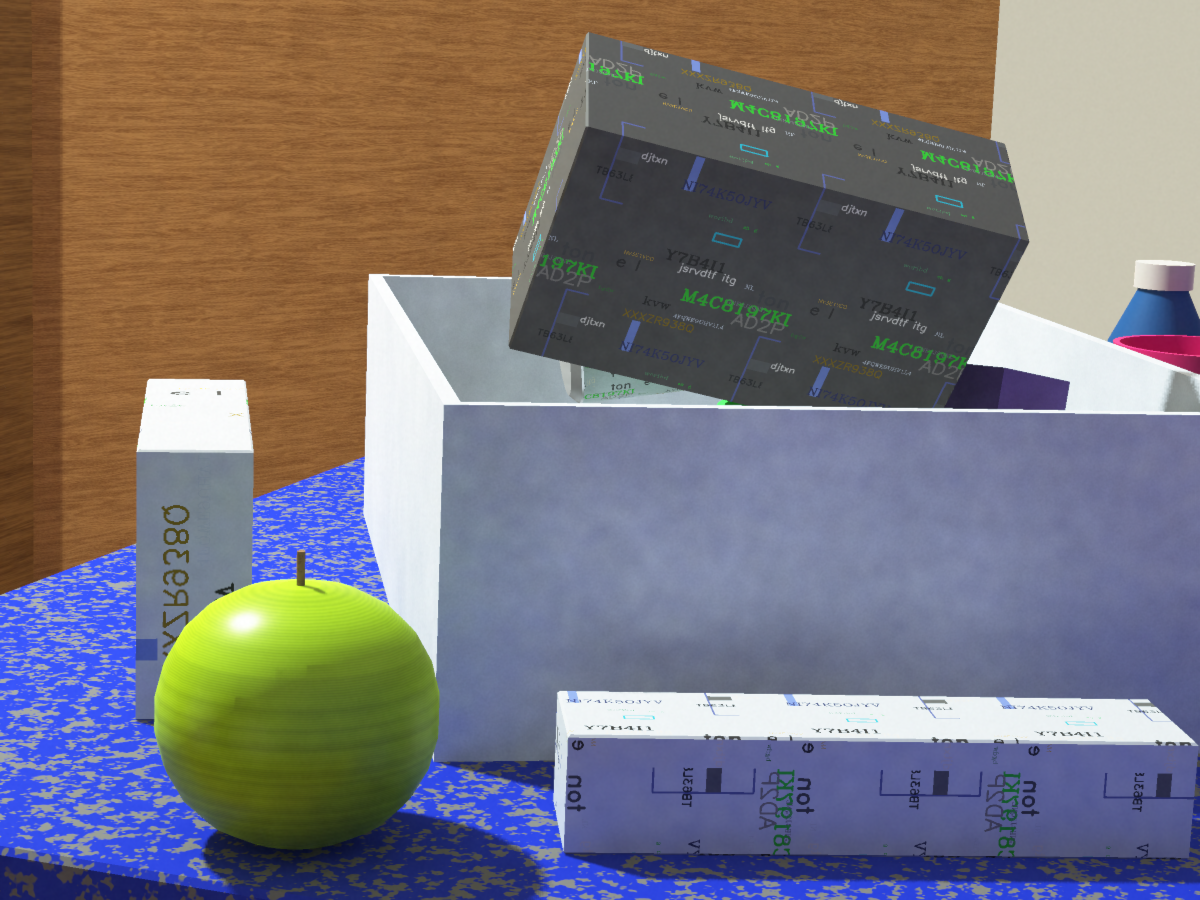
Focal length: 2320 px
what depth is the box at (871, 776) at
Measure in m. Leave out the unit.
0.69
what depth is point (90, 342) at
Measure in m. Leave out the unit.
4.41
what depth is point (924, 114) at
Measure in m. Leave out the unit.
6.09
